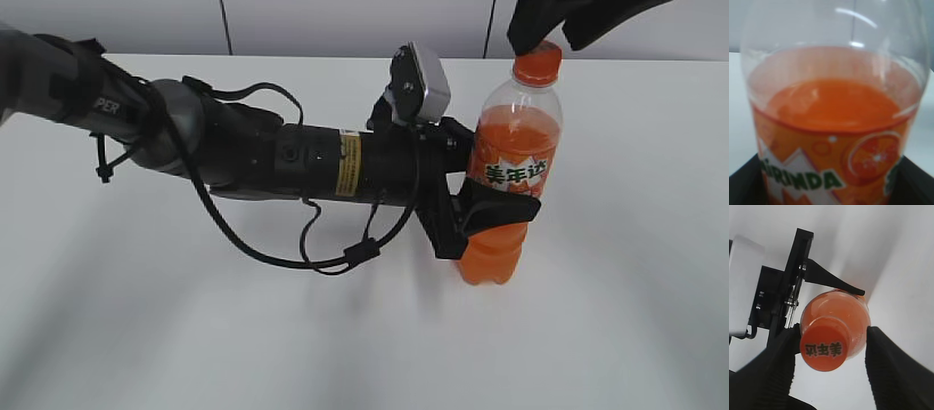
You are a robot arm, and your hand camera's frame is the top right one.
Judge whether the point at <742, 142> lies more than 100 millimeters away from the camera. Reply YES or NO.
YES
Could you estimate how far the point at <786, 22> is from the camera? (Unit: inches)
Around 15.7 inches.
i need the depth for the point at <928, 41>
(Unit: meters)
Its depth is about 0.451 meters.
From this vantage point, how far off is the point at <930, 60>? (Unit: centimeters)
47.2 centimeters.
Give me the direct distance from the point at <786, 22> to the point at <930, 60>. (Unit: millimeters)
Roughly 318 millimeters.
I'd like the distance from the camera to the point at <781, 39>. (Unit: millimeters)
It's about 419 millimeters away.
